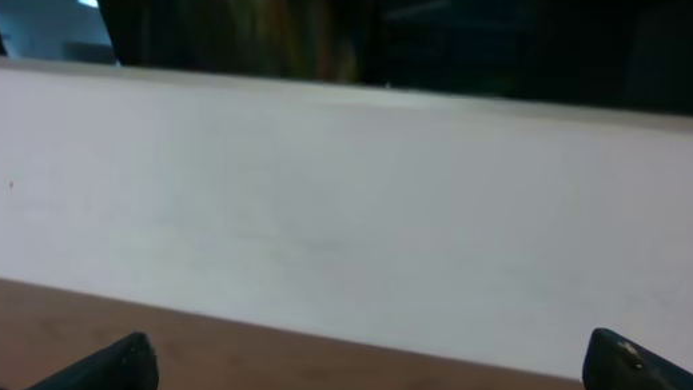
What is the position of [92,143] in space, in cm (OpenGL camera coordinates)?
(-40.5, 8.2, -70.8)

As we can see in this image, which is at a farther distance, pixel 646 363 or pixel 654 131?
pixel 654 131

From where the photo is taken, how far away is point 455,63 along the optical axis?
1.963 ft

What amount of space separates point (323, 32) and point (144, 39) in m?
0.29

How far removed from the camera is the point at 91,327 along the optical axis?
649 millimetres

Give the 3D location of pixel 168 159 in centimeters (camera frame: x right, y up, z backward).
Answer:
(-27.3, 5.4, -67.9)

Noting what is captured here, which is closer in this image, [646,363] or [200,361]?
[646,363]

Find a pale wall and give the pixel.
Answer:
[366,199]

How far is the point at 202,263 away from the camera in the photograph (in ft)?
2.25

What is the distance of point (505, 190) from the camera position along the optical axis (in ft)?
1.90

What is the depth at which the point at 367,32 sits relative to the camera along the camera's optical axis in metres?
0.62

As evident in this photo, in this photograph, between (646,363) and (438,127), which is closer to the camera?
(646,363)

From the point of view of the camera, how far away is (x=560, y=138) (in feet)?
1.83

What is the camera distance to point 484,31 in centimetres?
58.7

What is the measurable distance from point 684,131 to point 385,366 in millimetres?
494

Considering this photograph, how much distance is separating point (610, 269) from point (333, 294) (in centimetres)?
38.7

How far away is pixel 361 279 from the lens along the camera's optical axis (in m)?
0.63

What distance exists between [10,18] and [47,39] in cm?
7.1
